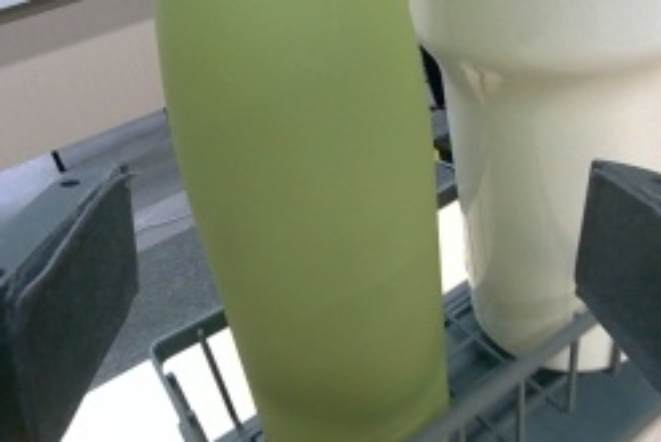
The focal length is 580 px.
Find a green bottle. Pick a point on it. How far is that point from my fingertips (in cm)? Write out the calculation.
Where the fingertips would meet: pixel (359, 189), depth: about 11.4 cm
Green bottle: pixel (298, 164), depth: about 12.3 cm
Forward = object depth - fingertip depth = 12.3 - 11.4 = 0.9 cm
Right of the fingertips: about -1.2 cm
Down from the fingertips: about -0.4 cm
Distance = sqrt(forward^2 + right^2 + down^2) = sqrt(0.9^2 + (-1.2)^2 + (-0.4)^2) = 1.6 cm
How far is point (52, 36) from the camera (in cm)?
130.3
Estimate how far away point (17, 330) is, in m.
0.06
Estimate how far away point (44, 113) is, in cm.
136.7
